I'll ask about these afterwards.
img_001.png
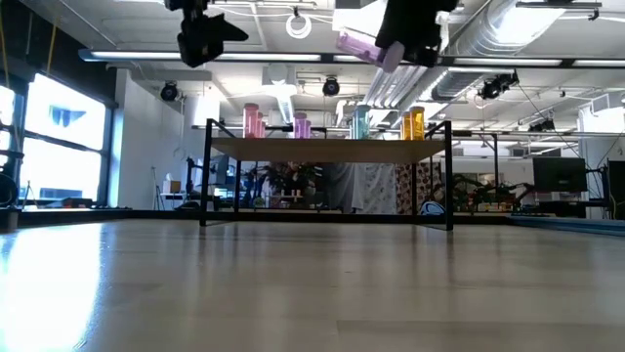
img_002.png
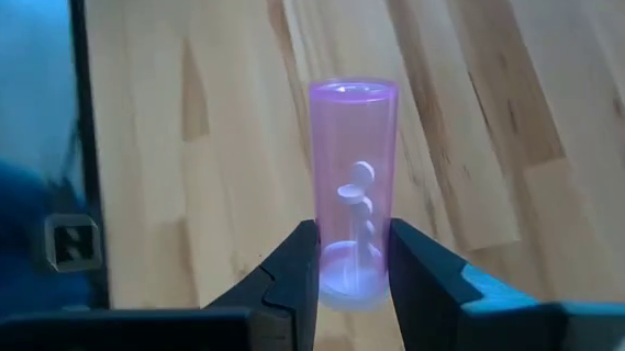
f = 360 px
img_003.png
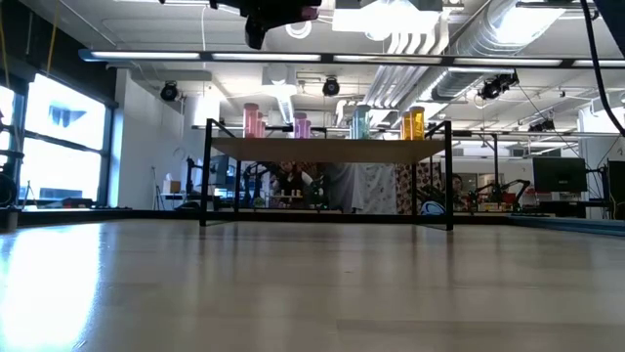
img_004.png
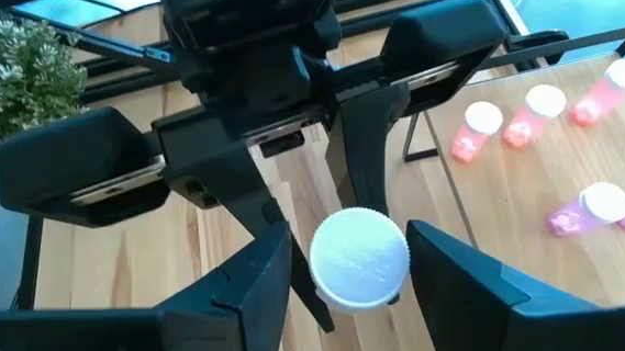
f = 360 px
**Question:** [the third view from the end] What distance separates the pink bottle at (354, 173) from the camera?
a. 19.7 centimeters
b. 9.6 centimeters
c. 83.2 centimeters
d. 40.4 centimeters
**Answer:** b

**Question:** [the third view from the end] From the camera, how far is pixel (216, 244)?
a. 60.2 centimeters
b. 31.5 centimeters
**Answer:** b

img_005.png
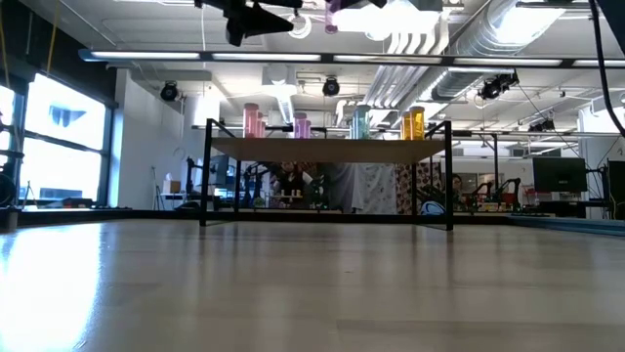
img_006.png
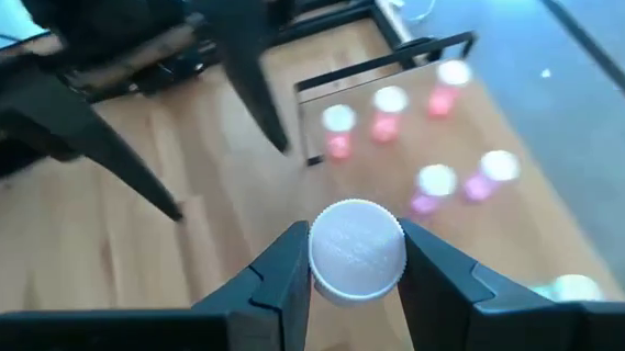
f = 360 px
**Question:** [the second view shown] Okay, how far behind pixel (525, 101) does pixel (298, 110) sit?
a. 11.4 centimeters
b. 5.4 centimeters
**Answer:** b

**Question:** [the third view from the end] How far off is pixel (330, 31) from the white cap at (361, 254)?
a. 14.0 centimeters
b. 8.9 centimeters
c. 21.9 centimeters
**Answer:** b

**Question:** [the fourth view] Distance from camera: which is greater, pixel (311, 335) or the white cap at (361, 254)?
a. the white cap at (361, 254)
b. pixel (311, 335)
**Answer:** b

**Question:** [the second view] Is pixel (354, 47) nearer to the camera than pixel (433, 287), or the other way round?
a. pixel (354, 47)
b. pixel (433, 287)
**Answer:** b

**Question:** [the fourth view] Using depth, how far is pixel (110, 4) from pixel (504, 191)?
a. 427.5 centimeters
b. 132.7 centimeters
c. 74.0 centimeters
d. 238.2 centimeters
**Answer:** c

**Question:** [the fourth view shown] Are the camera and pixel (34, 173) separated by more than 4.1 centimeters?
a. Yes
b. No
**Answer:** a

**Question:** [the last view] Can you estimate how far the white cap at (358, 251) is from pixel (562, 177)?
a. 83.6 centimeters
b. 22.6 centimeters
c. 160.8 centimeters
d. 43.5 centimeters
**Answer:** c

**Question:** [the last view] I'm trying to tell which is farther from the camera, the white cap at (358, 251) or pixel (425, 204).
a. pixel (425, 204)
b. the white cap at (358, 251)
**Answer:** a

